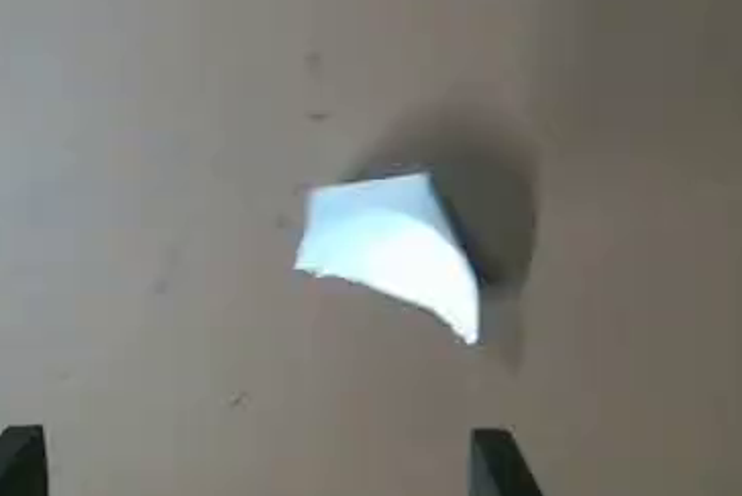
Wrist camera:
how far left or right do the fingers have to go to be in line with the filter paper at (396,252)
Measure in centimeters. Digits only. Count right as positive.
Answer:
+4.0
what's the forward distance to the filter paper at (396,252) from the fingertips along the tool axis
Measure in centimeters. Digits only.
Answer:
12.5
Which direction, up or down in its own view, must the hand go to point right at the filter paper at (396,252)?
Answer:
up
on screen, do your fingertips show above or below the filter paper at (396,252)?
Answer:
below
